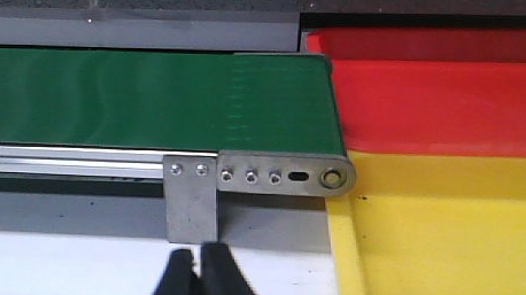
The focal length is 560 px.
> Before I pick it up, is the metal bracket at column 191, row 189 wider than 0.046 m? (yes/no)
no
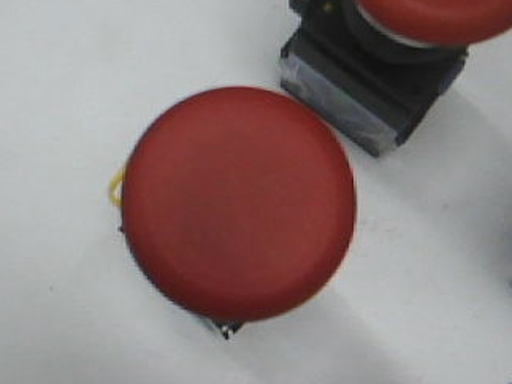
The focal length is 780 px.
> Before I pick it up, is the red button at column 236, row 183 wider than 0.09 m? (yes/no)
no
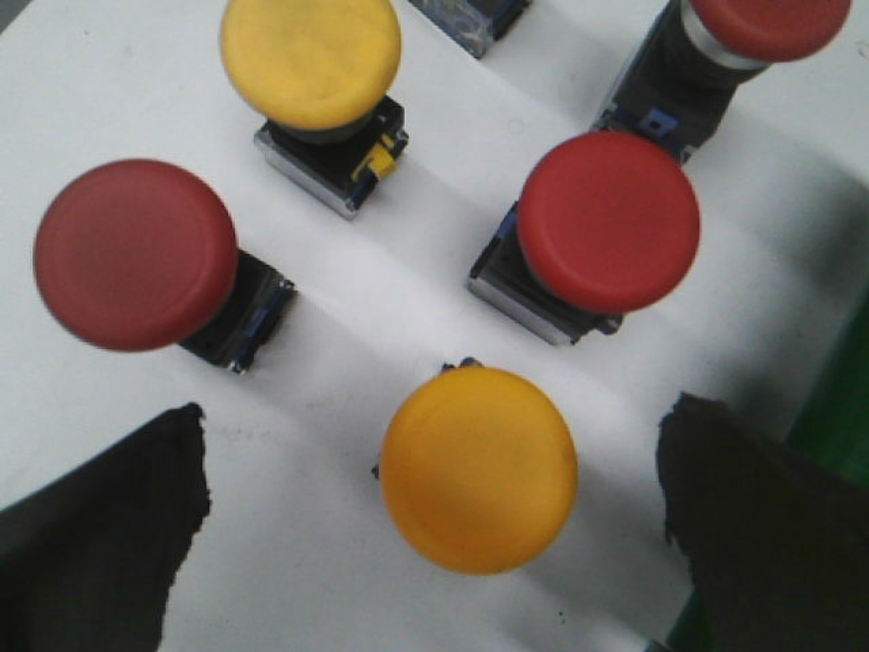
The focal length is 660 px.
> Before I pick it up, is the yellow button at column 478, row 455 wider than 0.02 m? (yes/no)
yes
